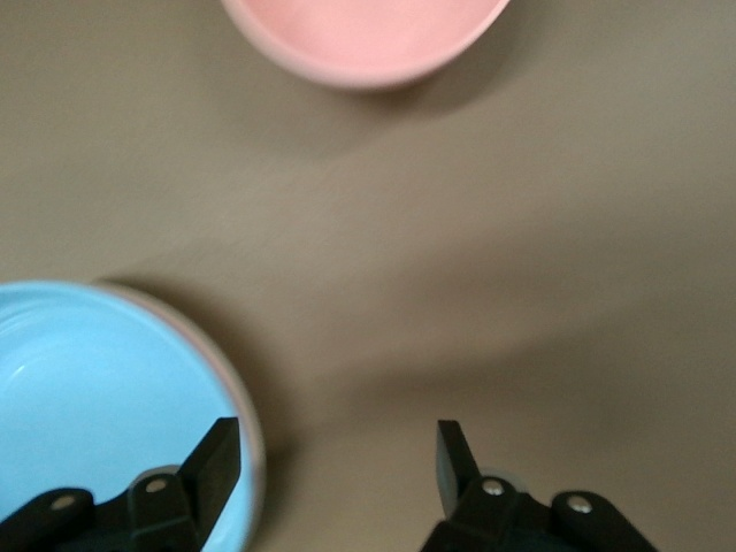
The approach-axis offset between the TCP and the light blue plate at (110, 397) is 9 centimeters.
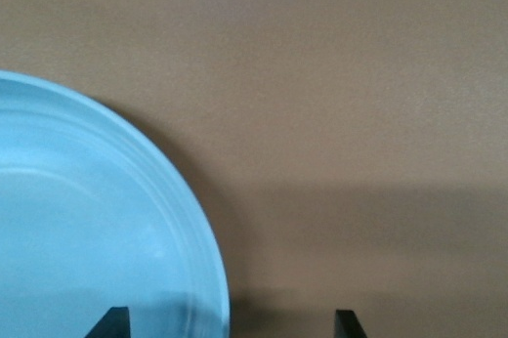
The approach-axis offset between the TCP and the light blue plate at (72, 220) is 1 centimeter.
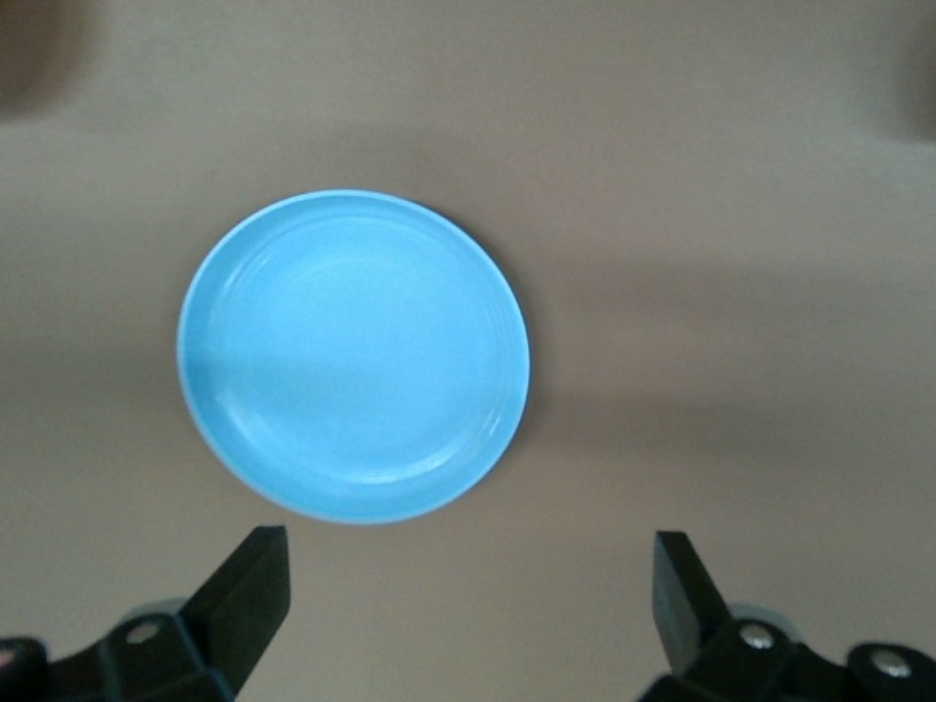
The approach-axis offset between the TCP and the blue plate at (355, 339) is 21 centimeters.
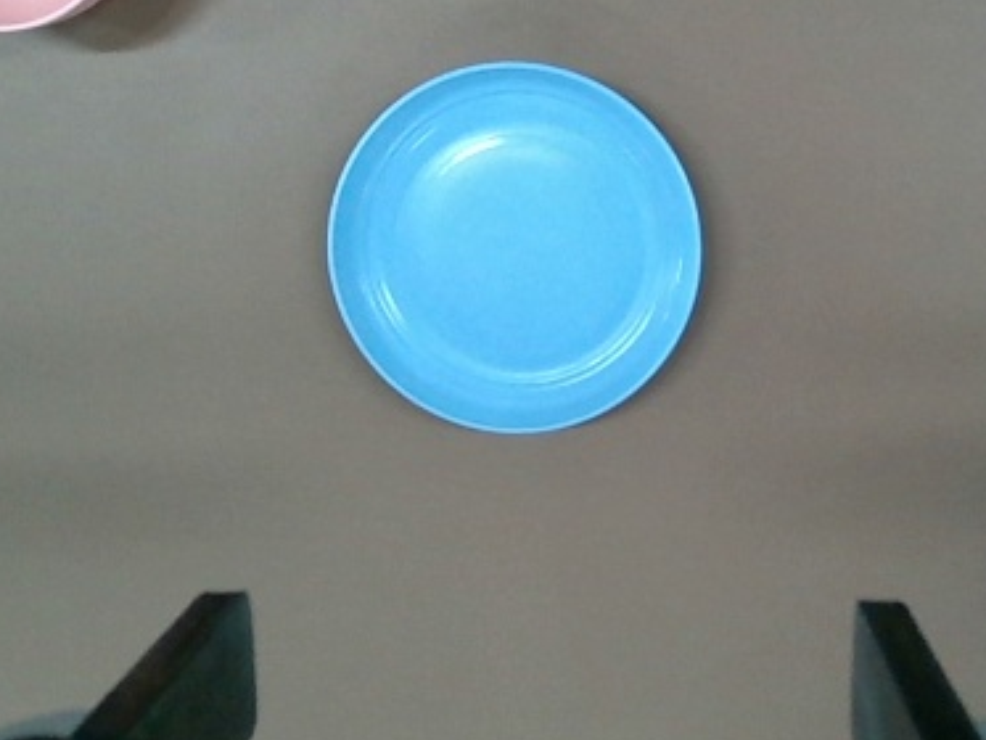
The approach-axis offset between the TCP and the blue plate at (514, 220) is 40 centimeters.
